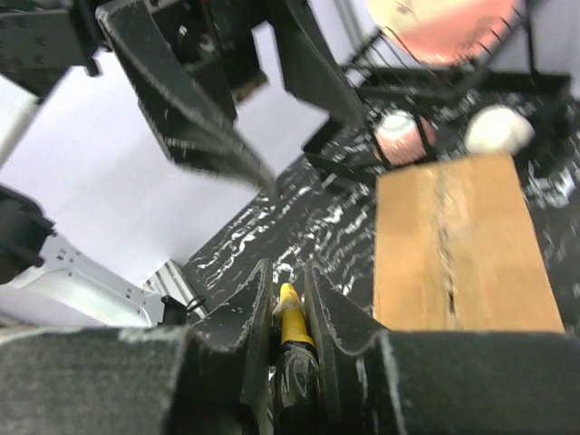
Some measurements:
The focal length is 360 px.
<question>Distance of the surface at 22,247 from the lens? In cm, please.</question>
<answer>about 37.5 cm</answer>
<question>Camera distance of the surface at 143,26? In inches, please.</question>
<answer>about 6.9 in</answer>
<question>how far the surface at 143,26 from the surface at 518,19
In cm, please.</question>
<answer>about 42.9 cm</answer>
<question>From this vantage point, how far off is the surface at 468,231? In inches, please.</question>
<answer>about 13.6 in</answer>
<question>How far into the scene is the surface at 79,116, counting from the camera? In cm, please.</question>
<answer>about 66.0 cm</answer>
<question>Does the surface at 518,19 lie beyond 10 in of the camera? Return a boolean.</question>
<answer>true</answer>
